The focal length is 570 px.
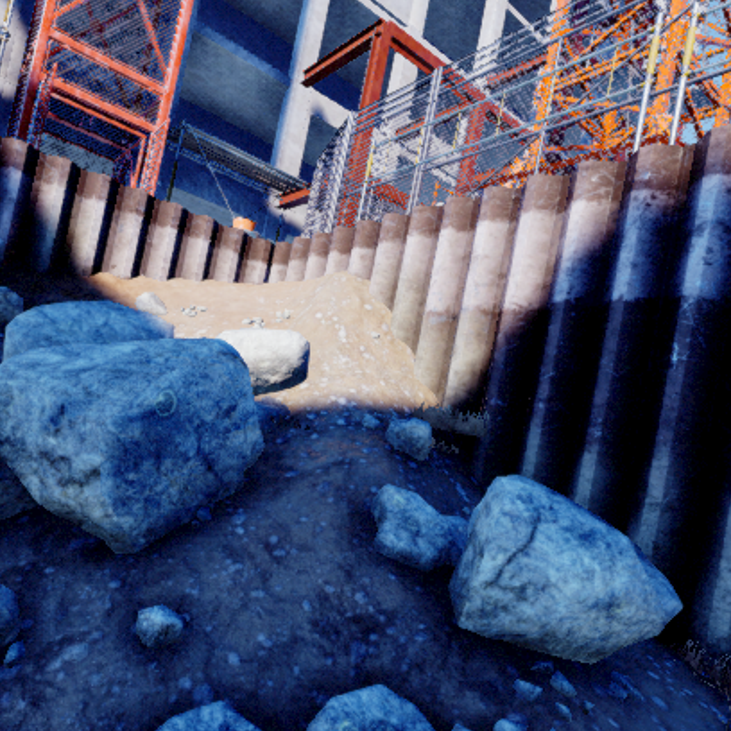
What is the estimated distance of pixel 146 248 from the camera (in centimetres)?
789

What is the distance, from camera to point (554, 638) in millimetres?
2688

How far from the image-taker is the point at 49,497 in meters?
2.75

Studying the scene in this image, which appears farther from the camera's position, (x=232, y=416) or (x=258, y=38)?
(x=258, y=38)

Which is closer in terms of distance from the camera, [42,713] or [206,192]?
[42,713]

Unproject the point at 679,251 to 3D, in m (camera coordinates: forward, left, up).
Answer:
(4.50, -2.29, 0.82)

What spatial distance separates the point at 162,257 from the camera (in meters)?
7.92

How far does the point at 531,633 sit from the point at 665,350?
2616 millimetres

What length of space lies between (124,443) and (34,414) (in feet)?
1.57

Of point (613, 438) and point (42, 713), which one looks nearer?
point (42, 713)

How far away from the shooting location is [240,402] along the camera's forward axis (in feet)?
11.7

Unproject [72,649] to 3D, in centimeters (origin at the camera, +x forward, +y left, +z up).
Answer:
(228, 126, -122)

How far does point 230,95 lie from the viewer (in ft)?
64.2

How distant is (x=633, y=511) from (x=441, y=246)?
10.6 ft

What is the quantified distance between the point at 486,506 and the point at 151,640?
171 cm

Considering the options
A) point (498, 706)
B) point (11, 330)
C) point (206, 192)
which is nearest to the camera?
point (498, 706)

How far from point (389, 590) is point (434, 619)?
10.4 inches

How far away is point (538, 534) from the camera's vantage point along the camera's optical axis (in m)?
2.68

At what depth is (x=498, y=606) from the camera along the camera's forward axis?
2.63 m

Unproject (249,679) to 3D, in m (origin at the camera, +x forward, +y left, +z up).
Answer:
(2.34, 0.50, -1.35)

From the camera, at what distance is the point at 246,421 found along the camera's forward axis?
361 centimetres

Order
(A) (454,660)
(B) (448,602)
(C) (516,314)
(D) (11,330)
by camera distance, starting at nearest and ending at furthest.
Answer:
1. (A) (454,660)
2. (B) (448,602)
3. (D) (11,330)
4. (C) (516,314)

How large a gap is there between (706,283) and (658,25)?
2.63 metres
